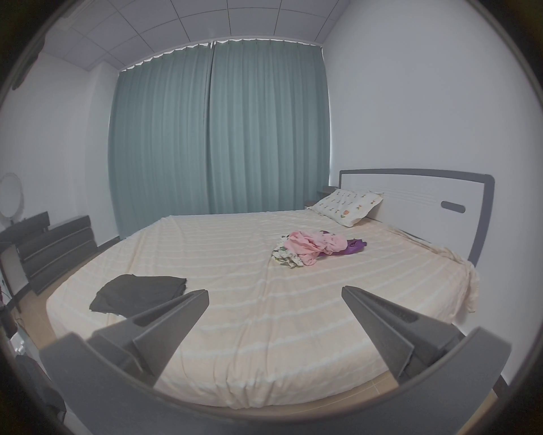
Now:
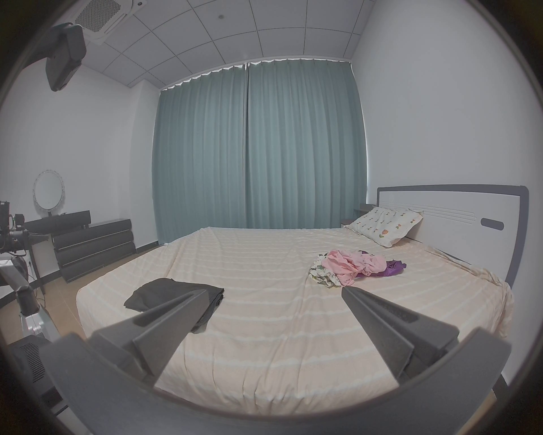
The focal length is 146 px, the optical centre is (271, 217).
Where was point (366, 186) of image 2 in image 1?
[329, 169]
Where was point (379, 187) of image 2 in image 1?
[341, 170]
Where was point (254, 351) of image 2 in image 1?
[220, 339]
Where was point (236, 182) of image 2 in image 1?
[197, 167]
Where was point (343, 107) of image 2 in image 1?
[310, 91]
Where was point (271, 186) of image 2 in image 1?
[233, 169]
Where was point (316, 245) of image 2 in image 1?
[279, 227]
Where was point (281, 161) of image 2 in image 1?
[243, 144]
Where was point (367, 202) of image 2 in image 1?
[330, 184]
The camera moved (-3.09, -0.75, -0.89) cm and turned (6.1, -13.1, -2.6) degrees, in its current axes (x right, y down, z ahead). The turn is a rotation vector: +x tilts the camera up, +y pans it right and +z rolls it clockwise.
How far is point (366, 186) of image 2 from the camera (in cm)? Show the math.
In image 1: (329, 169)
Lens distortion: too large to triangulate
Depth: about 170.2 cm
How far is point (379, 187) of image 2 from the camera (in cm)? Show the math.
In image 1: (341, 170)
Lens distortion: too large to triangulate
Depth: about 140.9 cm
